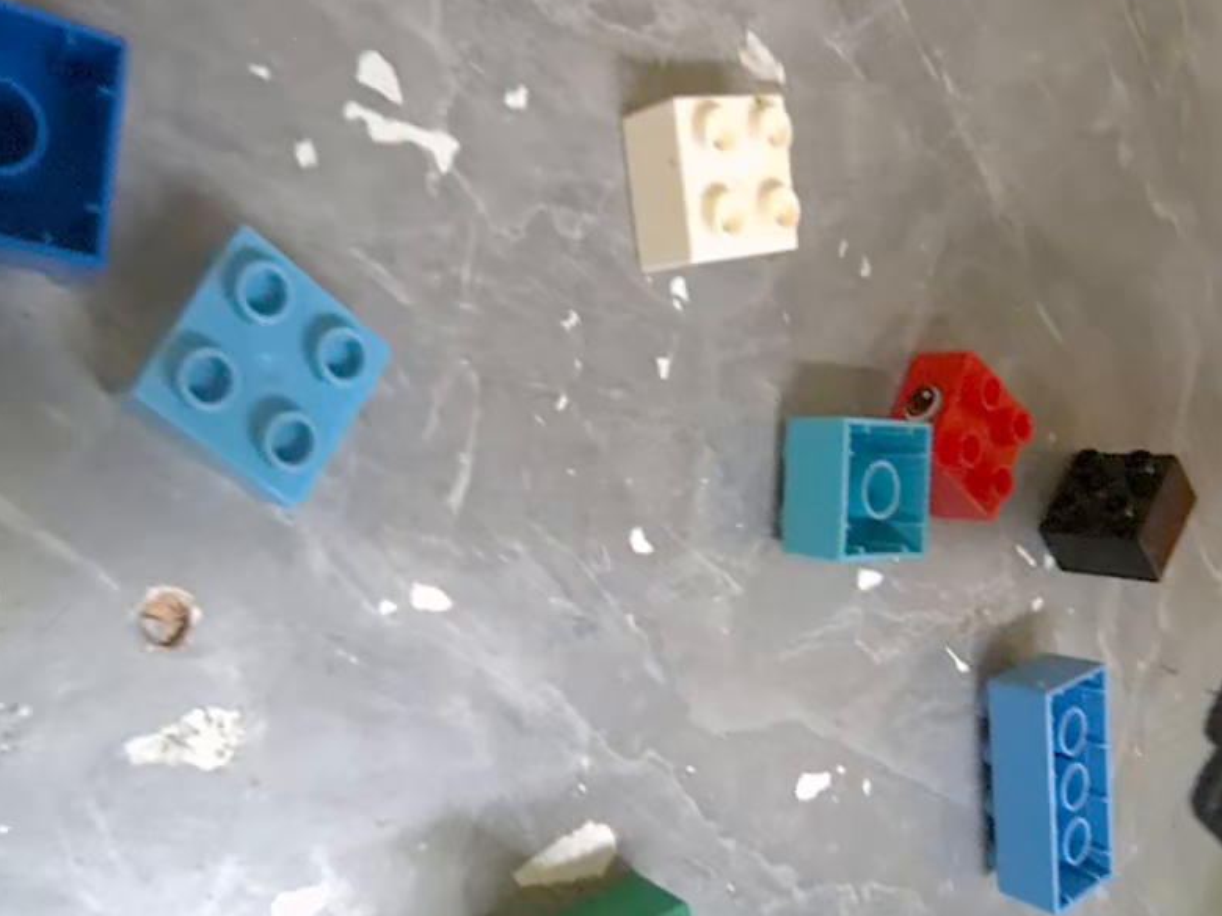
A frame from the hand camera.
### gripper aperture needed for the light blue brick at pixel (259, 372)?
roughly 3.1 centimetres

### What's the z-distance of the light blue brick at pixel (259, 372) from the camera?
roughly 17.0 centimetres

